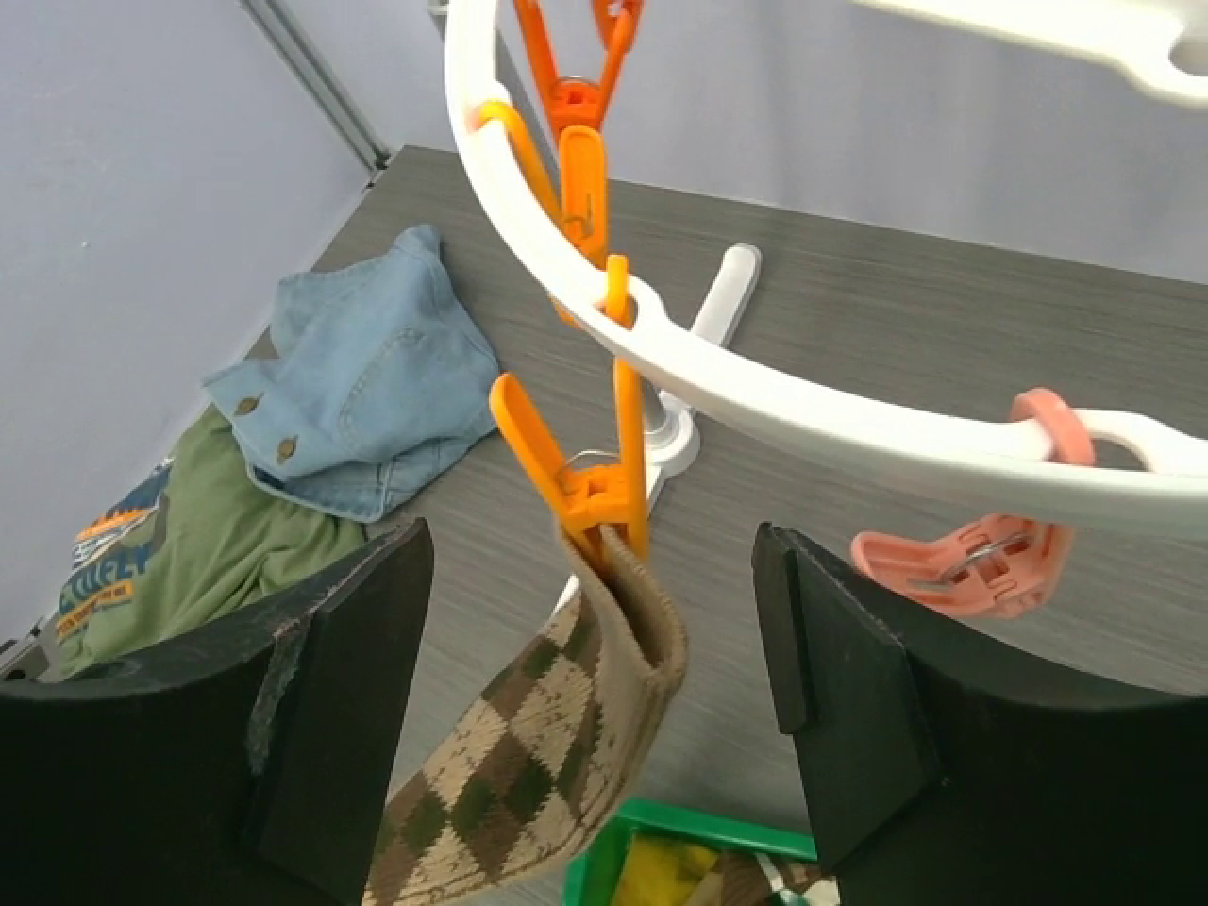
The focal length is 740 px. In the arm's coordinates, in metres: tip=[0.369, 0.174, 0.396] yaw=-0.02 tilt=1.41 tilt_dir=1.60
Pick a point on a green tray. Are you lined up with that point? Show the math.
Green tray: at (593, 876)
Going straight down, the gripper lands at: (780, 772)
Error right in the picture ≈ -0.108 m
Error up in the picture ≈ -0.058 m
Picture right, in the arm's axes = (cos(yaw), sin(yaw)) = (cos(-0.02), sin(-0.02)) = (1.000, -0.020)
Picture up, in the arm's axes = (-sin(yaw), cos(yaw)) = (0.020, 1.000)
Move = error right × picture right + error up × picture up = -0.108 × (1.000, -0.020) + (-0.058) × (0.020, 1.000) = (-0.109, -0.056) m
Goal = tip + move = (0.369, 0.174) + (-0.109, -0.056) = (0.260, 0.118) m
Length of the move = √((-0.109)² + (-0.056)²) = 0.123 m
Lined up (within 0.02 m)? 0.123 ≥ 0.02, so no
